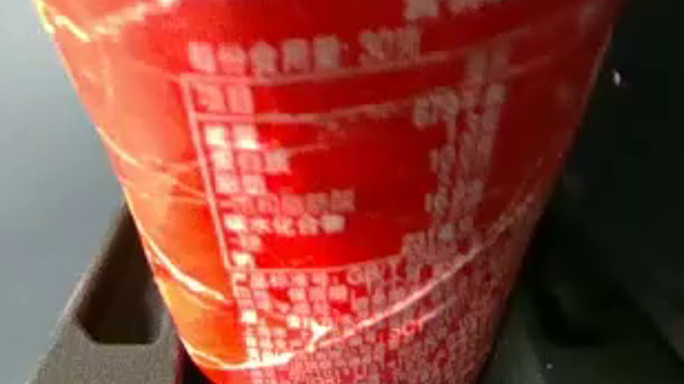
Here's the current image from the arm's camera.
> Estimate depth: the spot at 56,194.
Roughly 22.2 centimeters
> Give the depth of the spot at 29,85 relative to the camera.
Roughly 24.6 centimeters
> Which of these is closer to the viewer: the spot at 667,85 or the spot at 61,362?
The spot at 61,362
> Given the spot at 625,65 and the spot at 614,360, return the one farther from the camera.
The spot at 625,65
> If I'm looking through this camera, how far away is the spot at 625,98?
Roughly 11.4 centimeters
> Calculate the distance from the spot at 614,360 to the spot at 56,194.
Roughly 18.3 centimeters
